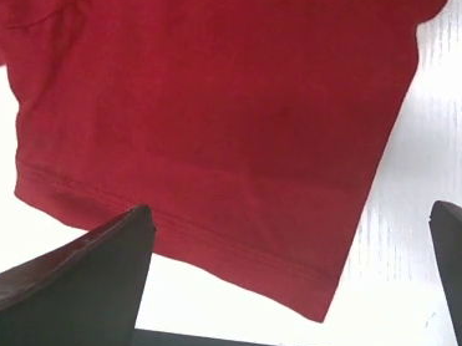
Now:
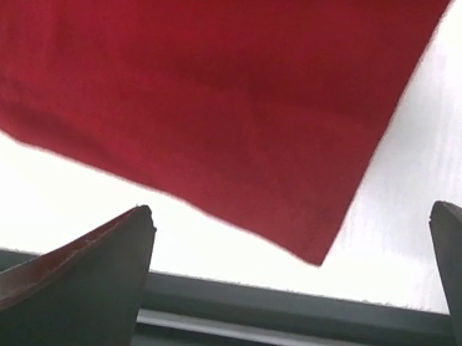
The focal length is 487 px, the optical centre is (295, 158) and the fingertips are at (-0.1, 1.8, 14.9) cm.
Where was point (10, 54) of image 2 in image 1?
[59, 153]
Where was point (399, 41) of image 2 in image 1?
[371, 119]
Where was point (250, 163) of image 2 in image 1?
[253, 231]
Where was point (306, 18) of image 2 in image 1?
[292, 106]
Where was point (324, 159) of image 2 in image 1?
[317, 224]
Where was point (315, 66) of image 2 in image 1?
[303, 145]
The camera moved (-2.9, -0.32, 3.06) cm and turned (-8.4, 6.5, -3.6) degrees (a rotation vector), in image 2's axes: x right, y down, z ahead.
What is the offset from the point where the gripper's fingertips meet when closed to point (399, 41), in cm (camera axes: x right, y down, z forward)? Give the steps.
Match in image 1: (371, 119)
Lens distortion: small
Without the rotation = (371, 119) rotated by (8.4, -6.5, 3.6) degrees = (321, 50)
Disparity in x = 321 - 399 = -78 px
Pixels from centre = 321 - 295 = 26 px
Depth = (focal length * move right - pixels from centre * move ahead) / disparity = (487 * (-2.9) - 26 * 3.06) / (-78) = (-1412.3 - 79.56) / (-78) = -1491.86 / (-78) = 19.1 cm
Right of the camera = (x - centre x) * depth / focal length = (399 - 295) * 19.1 / 487 = 4.1 cm
Down from the camera = (y - centre y) * depth / focal length = (41 - 158) * 19.1 / 487 = -4.6 cm
From the fingertips = (right, down, depth) - fingertips = (4.1, -4.6, 19.1) - (-0.1, 1.8, 14.9) = (4.2, -6.4, 4.2) cm
Between the fingers? no
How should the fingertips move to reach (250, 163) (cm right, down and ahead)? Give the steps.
Match in image 1: (253, 231)
Lens distortion: small
Without the rotation = (253, 231) rotated by (8.4, -6.5, 3.6) degrees = (195, 155)
Disparity in x = 195 - 250 = -55 px
Pixels from centre = 195 - 295 = -100 px
Depth = (focal length * move right - pixels from centre * move ahead) / disparity = (487 * (-2.9) - (-100) * 3.06) / (-55) = (-1412.3 - (-306)) / (-55) = -1106.3 / (-55) = 20.1 cm
Right of the camera = (x - centre x) * depth / focal length = (250 - 295) * 20.1 / 487 = -1.9 cm
Down from the camera = (y - centre y) * depth / focal length = (163 - 158) * 20.1 / 487 = 0.2 cm
From the fingertips = (right, down, depth) - fingertips = (-1.9, 0.2, 20.1) - (-0.1, 1.8, 14.9) = (-1.8, -1.6, 5.2) cm
Between the fingers? no
